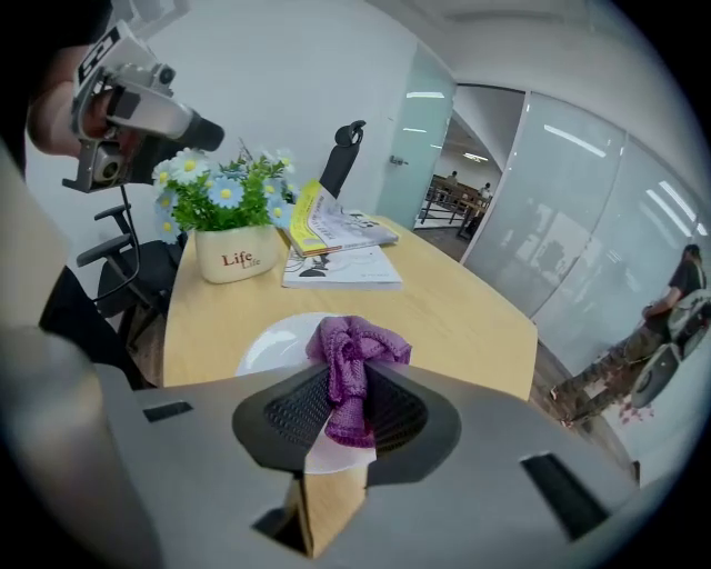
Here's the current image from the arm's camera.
The distance between the lens and the plate at (278, 342) is 16.3 cm.
Relative to the camera, the purple cloth at (349, 373) sits at a depth of 9.2 cm.
Of the two, the spot at pixel (287, 331) and the spot at pixel (307, 158), the farther is the spot at pixel (307, 158).
The spot at pixel (434, 311) sits 25.3 cm from the camera.
The spot at pixel (301, 153) has a depth from the camera of 111.0 cm.
The distance of the purple cloth at (349, 373) from the plate at (278, 342) is about 10.4 cm.
